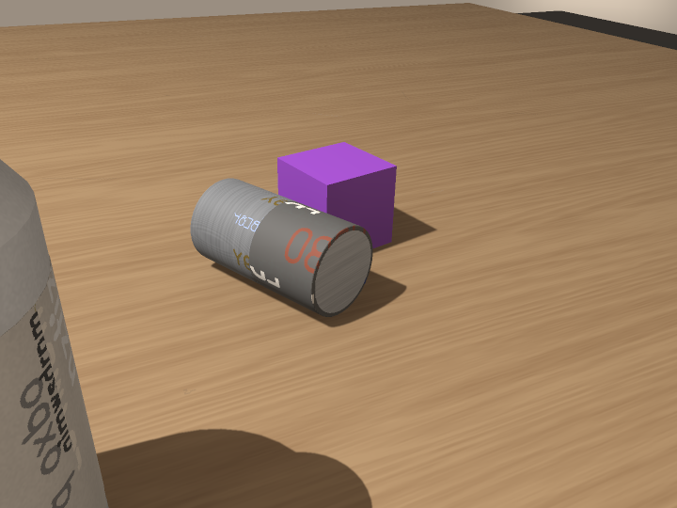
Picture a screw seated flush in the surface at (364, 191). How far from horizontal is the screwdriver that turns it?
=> 0 degrees
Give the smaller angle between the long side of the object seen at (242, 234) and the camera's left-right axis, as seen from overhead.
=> 40 degrees
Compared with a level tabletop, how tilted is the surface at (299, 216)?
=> 10 degrees
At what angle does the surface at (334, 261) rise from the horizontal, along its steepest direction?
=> 90 degrees
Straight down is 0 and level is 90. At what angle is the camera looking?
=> 61 degrees
